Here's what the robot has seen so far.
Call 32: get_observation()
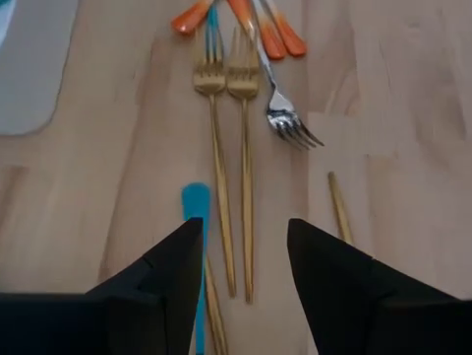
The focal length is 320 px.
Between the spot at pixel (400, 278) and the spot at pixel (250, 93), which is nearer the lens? The spot at pixel (400, 278) sits closer.
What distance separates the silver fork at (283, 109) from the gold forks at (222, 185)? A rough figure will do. Best guess: 8cm.
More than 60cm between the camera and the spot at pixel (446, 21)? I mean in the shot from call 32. No
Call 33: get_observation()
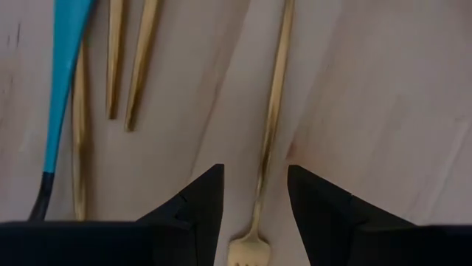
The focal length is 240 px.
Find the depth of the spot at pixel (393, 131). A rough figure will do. About 13cm.
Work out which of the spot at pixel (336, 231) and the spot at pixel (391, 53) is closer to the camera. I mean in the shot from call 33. The spot at pixel (336, 231) is the nearer one.
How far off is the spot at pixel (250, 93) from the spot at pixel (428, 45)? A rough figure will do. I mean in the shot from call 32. Around 19cm, point to point.
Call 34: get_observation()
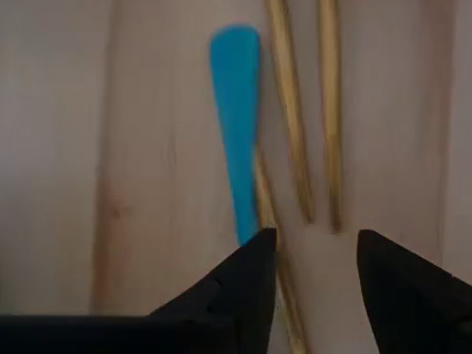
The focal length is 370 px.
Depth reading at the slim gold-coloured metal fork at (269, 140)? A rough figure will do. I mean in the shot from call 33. The camera is 13cm from the slim gold-coloured metal fork at (269, 140).
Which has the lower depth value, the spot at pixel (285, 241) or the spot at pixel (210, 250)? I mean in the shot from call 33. Pretty sure it's the spot at pixel (210, 250).
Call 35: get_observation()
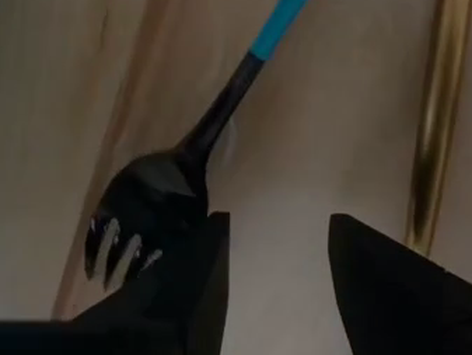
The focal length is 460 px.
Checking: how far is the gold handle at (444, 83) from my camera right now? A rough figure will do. The depth is 10cm.
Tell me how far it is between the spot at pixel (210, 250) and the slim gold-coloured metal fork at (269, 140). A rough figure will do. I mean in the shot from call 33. The distance is about 7cm.
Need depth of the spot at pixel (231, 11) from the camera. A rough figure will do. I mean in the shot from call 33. Maybe 12cm.
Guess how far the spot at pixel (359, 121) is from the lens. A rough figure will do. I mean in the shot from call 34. Close to 13cm.
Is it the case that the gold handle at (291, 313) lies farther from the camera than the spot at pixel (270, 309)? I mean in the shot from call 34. Yes
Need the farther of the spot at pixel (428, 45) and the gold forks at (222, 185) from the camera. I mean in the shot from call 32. The spot at pixel (428, 45) is further away.
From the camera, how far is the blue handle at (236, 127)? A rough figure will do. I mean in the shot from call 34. Its depth is about 14cm.
